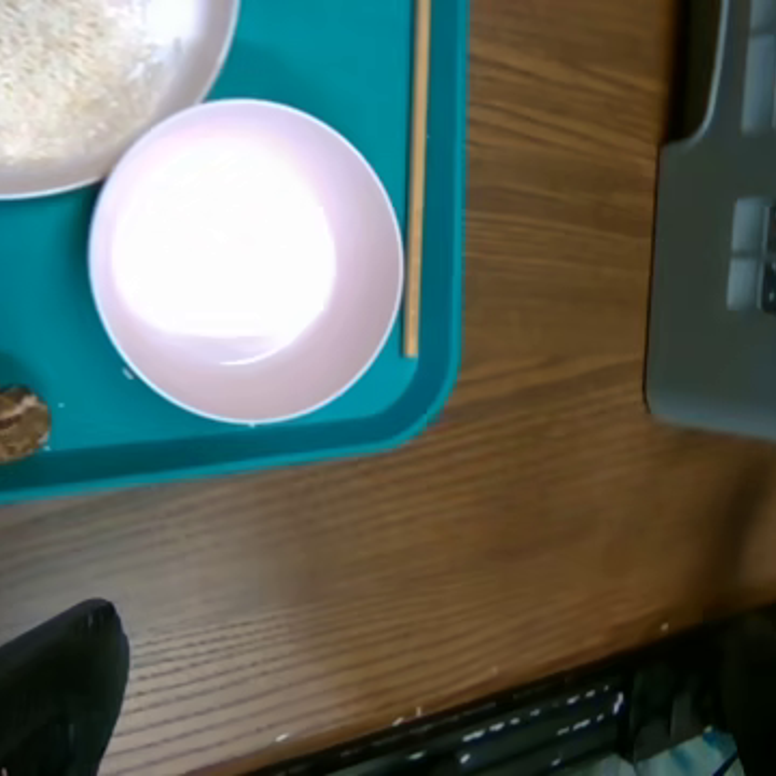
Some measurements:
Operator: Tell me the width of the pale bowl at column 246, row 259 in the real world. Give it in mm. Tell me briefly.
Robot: Edge to edge, the pale bowl at column 246, row 259 spans 120 mm.
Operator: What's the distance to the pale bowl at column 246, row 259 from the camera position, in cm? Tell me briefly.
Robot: The distance between the lens and the pale bowl at column 246, row 259 is 29.2 cm.
